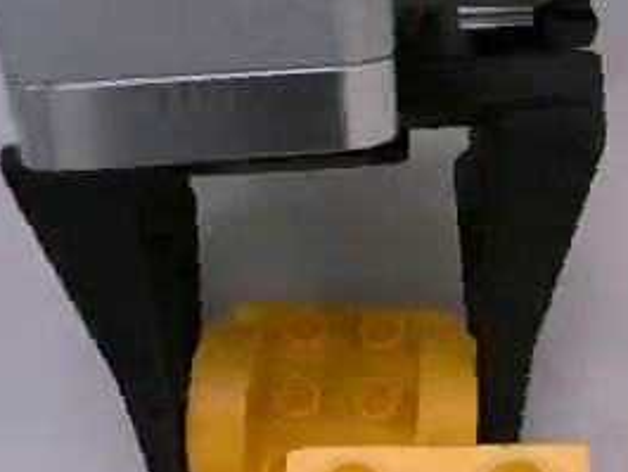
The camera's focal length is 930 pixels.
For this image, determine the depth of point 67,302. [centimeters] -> 23.2 centimeters.
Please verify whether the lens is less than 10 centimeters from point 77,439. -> No.
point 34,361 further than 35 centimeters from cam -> No.
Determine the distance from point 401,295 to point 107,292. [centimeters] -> 8.4 centimeters.
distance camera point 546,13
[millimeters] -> 158 millimeters.
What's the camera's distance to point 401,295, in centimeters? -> 22.8 centimeters.
